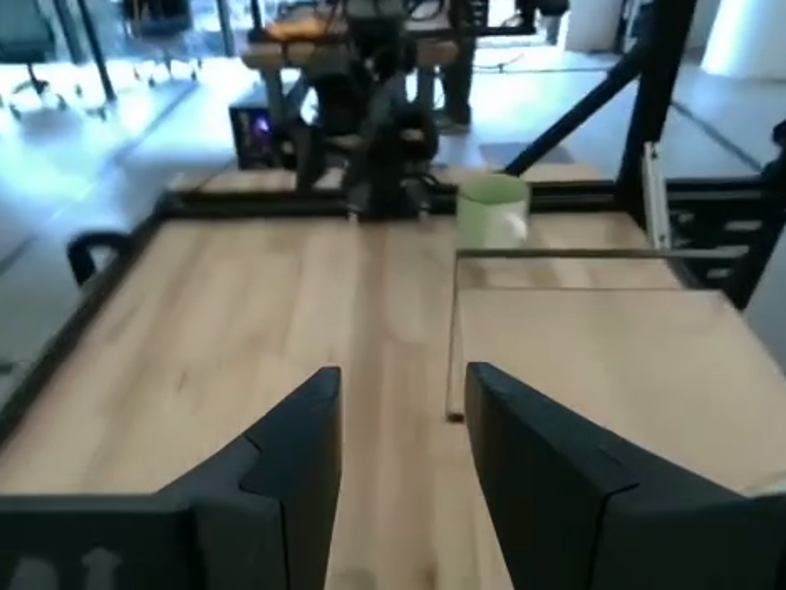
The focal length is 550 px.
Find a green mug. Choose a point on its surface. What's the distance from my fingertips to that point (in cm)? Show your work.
Where the fingertips would meet: pixel (401, 388), depth ~ 11.0 cm
Green mug: pixel (491, 195), depth ~ 68.7 cm
Forward = object depth - fingertip depth = 68.7 - 11.0 = 57.7 cm
Right of the fingertips ~ 16.8 cm
Down from the fingertips ~ -14.4 cm
Total distance = sqrt(forward**2 + right**2 + down**2) = sqrt(57.7**2 + 16.8**2 + (-14.4)**2) = 61.8 cm
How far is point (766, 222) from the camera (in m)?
0.81
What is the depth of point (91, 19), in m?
4.40
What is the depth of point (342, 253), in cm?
76.6
